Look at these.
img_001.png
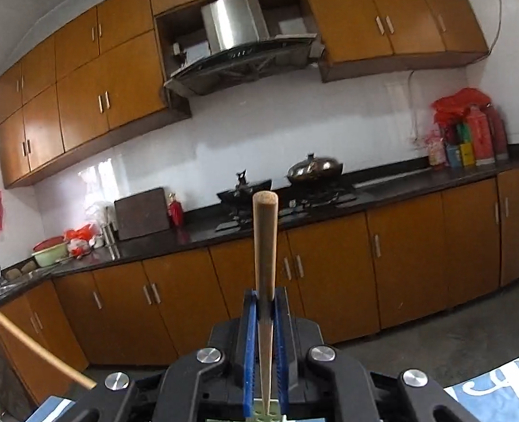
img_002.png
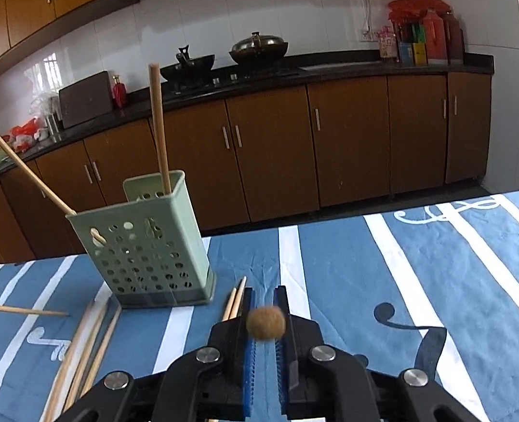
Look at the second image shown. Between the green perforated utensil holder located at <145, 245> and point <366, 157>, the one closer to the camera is the green perforated utensil holder located at <145, 245>.
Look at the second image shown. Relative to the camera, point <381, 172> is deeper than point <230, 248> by 1.10 meters.
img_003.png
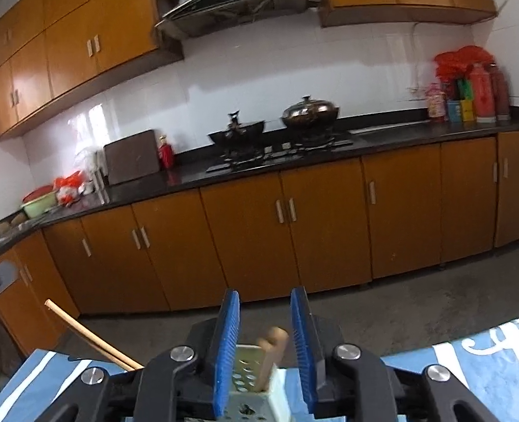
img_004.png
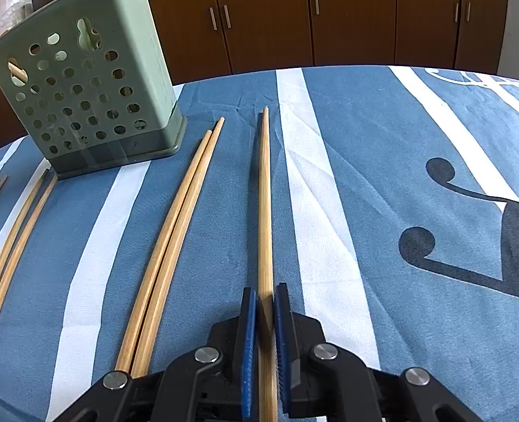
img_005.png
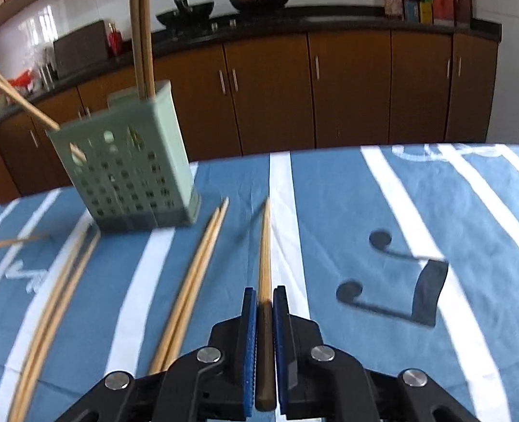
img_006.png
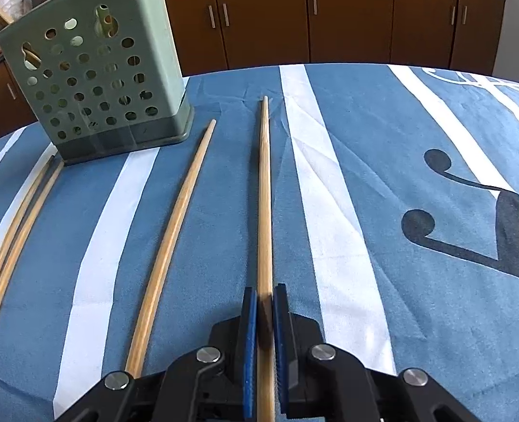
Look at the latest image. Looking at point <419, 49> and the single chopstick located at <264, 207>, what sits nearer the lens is the single chopstick located at <264, 207>.
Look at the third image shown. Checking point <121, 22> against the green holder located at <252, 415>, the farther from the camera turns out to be point <121, 22>.
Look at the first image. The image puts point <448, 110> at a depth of 1.56 meters.
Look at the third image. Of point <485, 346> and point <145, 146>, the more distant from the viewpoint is point <145, 146>.
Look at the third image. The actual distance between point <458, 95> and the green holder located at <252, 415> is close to 2.04 meters.
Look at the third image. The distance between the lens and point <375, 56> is 1.63 meters.
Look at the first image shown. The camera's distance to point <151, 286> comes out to 1.50 meters.
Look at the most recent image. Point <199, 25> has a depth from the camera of 1.10 meters.
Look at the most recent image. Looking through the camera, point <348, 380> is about 0.06 meters away.
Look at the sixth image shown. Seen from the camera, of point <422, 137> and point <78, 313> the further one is point <422, 137>.
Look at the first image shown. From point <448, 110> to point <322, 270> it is 1.32 meters.
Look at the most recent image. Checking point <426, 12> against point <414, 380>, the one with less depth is point <414, 380>.
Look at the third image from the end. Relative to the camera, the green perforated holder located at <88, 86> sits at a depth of 0.17 meters.
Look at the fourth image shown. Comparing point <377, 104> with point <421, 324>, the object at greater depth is point <377, 104>.
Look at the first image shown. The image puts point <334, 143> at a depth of 1.86 meters.
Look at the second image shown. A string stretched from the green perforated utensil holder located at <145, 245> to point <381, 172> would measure 1.48 meters.
